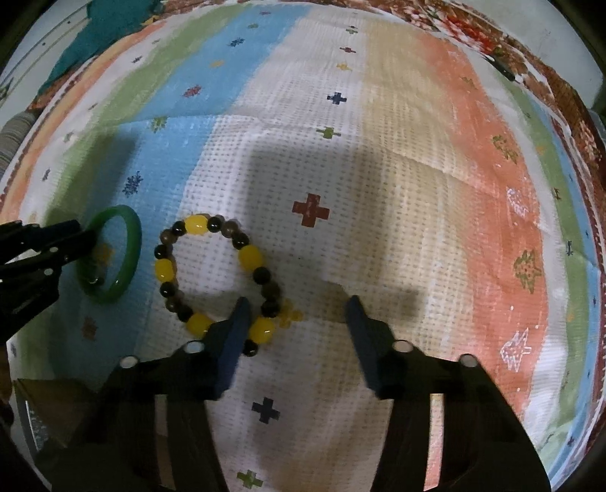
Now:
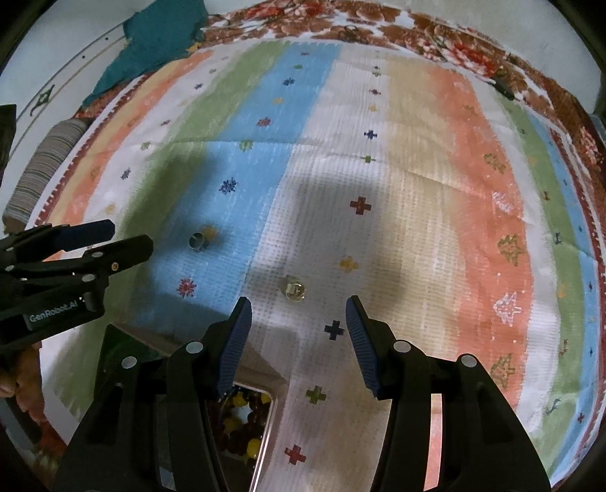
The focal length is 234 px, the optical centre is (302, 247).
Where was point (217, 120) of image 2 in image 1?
[141, 95]
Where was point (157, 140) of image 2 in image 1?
[79, 128]
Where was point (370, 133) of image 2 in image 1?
[337, 96]
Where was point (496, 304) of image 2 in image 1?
[503, 347]
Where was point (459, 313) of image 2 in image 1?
hidden
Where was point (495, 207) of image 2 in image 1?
[510, 210]
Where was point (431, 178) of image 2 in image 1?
[427, 163]
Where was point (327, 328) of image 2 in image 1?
[255, 408]
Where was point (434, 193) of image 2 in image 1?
[434, 189]
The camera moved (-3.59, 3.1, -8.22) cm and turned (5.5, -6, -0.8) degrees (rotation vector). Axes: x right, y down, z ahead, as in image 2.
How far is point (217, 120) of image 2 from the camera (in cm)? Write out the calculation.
In image 1: (141, 95)
Lens distortion: too large to triangulate
Estimated depth: about 29.0 cm
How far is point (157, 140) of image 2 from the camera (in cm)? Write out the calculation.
In image 1: (79, 128)
Lens distortion: too large to triangulate
Estimated depth: about 28.7 cm
